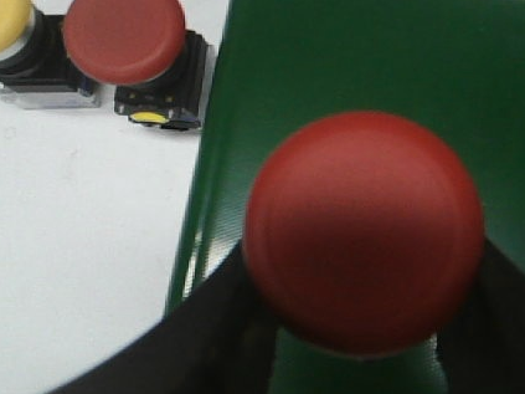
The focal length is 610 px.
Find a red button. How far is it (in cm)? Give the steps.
Location: (125, 20)
Edges: (63, 29), (184, 29)
Apparent size = 184 - 63 = 121 px
True size: about 3.7 cm
Distance from the camera = focal length * true size / apparent size = 610 * 3.7 / 121 = 18.7 cm
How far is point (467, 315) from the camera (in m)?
0.104
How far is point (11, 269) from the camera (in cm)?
24.8
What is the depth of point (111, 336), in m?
0.242
